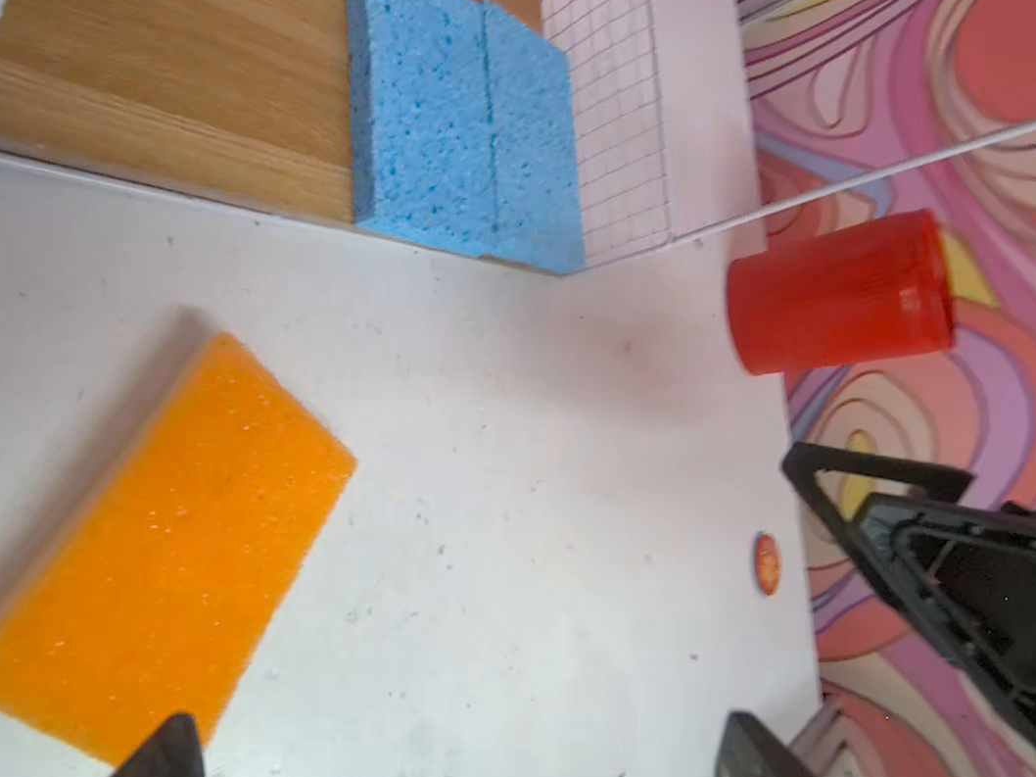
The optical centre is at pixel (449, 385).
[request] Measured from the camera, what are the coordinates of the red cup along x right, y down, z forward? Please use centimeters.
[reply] (31.2, -6.4, 52.9)
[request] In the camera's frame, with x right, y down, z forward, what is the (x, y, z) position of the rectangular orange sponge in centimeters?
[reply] (-9.9, 7.1, 19.3)
